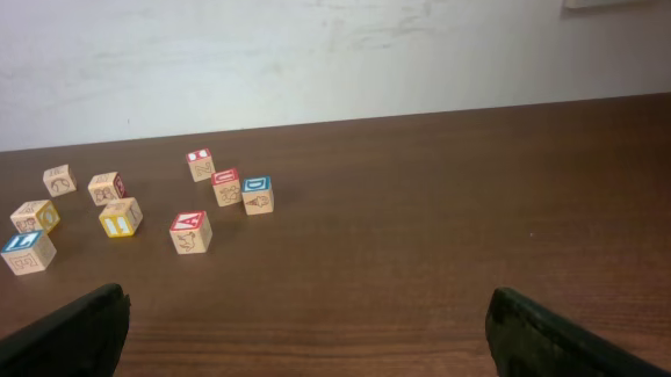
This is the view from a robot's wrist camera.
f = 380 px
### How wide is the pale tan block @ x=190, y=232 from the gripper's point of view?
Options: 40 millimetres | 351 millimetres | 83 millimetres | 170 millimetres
40 millimetres

